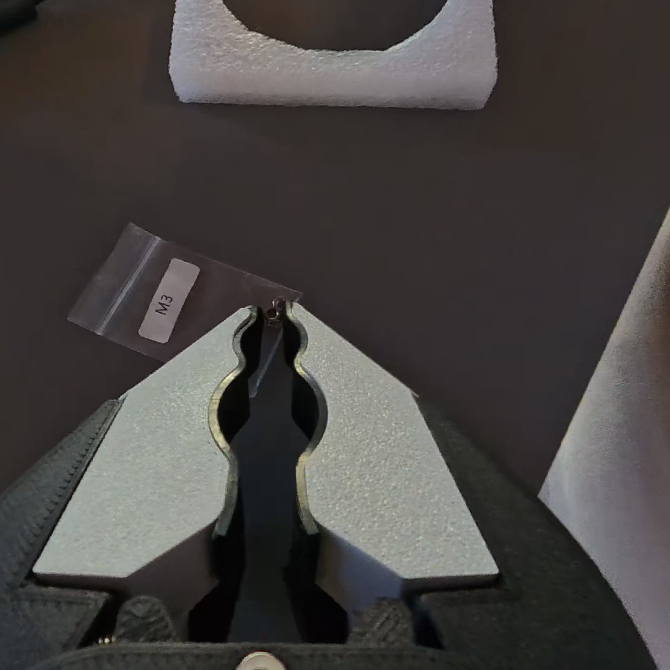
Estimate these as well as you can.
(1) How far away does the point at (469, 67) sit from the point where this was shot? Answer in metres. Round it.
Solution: 0.18 m
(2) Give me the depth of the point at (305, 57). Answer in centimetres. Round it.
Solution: 18 cm
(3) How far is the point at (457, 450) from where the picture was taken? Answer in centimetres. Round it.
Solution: 9 cm
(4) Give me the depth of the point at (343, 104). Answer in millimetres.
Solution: 186 mm
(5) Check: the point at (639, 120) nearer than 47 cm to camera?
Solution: yes
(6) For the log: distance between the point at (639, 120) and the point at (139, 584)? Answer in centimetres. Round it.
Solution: 22 cm
